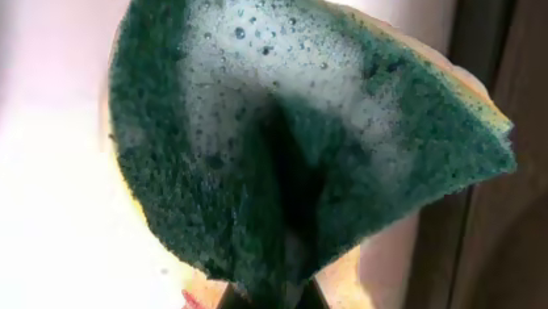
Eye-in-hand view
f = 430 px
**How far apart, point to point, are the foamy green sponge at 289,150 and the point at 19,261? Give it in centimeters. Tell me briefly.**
Around 13.4 cm.

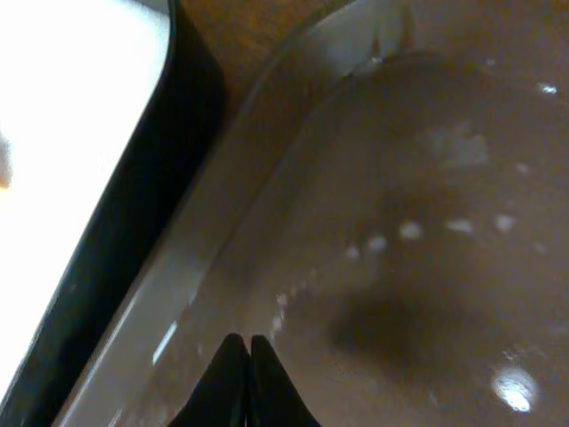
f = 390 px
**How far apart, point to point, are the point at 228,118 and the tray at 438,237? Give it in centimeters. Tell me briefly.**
Around 6.8 cm.

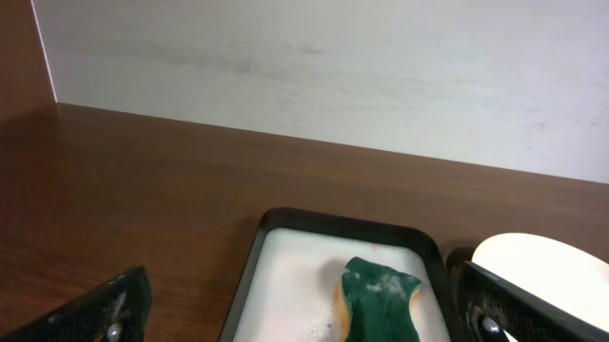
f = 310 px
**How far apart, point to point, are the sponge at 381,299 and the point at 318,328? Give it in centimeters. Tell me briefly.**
Around 5.7 cm.

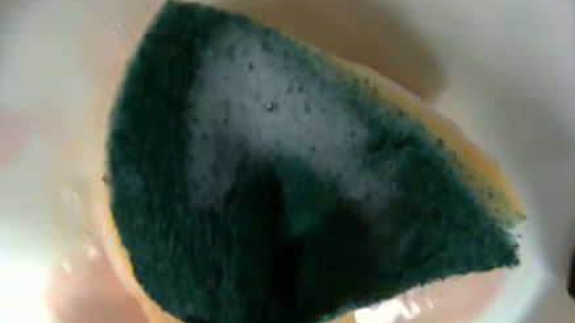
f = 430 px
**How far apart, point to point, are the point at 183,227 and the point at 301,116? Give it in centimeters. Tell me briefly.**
Around 3.1 cm.

